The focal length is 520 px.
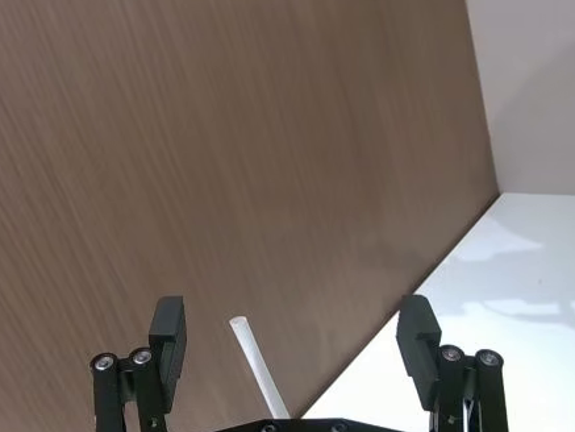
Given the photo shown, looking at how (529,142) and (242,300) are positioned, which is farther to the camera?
(529,142)

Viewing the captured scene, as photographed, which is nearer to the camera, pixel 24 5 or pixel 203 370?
pixel 24 5

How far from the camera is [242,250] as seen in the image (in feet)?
1.38

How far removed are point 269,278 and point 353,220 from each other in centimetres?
12.4

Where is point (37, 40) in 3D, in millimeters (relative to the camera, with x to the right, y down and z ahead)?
(-146, -103, 296)

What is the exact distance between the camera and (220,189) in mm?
401

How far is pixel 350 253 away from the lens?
20.64 inches

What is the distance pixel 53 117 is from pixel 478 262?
504mm

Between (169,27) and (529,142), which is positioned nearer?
(169,27)

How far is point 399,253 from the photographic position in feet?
1.93

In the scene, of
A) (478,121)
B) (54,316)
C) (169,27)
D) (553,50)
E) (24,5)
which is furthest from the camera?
(478,121)

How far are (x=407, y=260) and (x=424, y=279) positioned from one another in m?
0.05

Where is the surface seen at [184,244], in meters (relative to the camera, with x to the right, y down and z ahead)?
(-0.076, 0.021, 0.380)

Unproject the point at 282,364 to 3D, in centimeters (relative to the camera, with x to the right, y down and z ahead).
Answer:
(-0.5, 13.2, 46.4)

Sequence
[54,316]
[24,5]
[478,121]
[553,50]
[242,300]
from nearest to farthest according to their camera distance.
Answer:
[24,5] < [54,316] < [242,300] < [553,50] < [478,121]

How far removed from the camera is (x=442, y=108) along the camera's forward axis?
0.64m

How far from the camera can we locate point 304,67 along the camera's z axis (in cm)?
45.8

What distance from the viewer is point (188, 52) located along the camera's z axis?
0.37 metres

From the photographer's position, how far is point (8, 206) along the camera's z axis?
291 mm

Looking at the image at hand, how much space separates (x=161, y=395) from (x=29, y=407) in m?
0.20

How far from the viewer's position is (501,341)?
49.8cm

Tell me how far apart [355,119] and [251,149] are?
0.14 metres

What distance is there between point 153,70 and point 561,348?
41.8 centimetres
